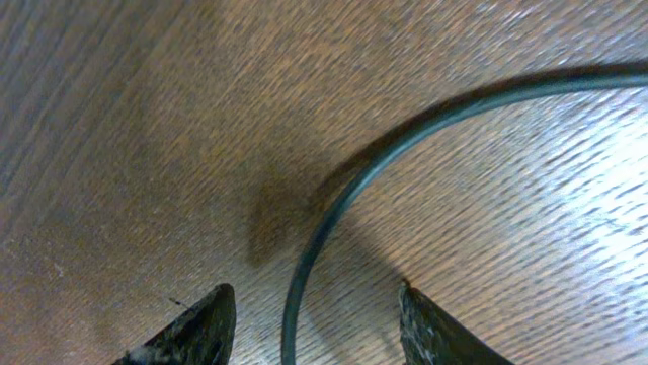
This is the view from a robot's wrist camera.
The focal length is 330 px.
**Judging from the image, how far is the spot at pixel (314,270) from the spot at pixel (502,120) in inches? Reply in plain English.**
Roughly 2.6 inches.

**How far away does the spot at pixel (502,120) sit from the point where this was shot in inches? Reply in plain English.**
Looks like 3.1 inches.

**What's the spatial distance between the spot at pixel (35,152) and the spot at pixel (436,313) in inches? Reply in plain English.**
Straight line: 5.2 inches.

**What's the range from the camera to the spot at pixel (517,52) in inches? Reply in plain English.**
I'd estimate 3.0 inches.

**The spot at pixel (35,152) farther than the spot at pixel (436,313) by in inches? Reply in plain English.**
Around 1.3 inches deeper.

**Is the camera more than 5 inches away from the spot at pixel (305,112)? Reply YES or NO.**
NO

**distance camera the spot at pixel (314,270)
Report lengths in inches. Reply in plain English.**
Somewhere near 4.0 inches.

